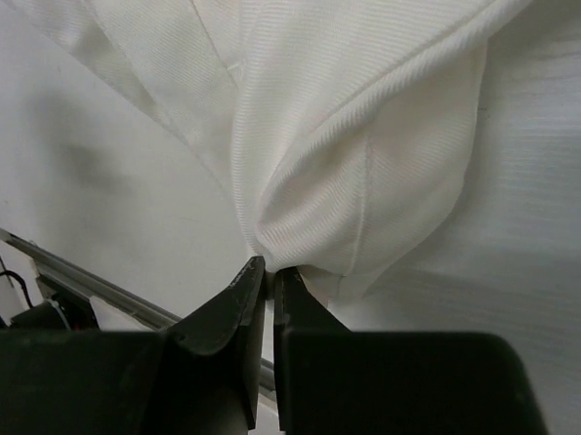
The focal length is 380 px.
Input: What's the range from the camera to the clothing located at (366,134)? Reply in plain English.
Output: In this image, the depth of the clothing located at (366,134) is roughly 0.112 m.
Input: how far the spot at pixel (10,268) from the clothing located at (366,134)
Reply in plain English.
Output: The clothing located at (366,134) lies at a distance from the spot at pixel (10,268) of about 0.788 m.
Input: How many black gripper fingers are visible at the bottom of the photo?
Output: Two
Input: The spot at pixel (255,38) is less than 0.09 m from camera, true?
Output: No
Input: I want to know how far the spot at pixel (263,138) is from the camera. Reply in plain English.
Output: In camera coordinates, the spot at pixel (263,138) has a depth of 0.138 m.
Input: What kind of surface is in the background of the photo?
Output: It is a plain, smooth white or light grey surface with a metallic strip along one edge.
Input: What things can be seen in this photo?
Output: White fabric, black gripper fingers, a white surface, a metallic strip, a dark cable
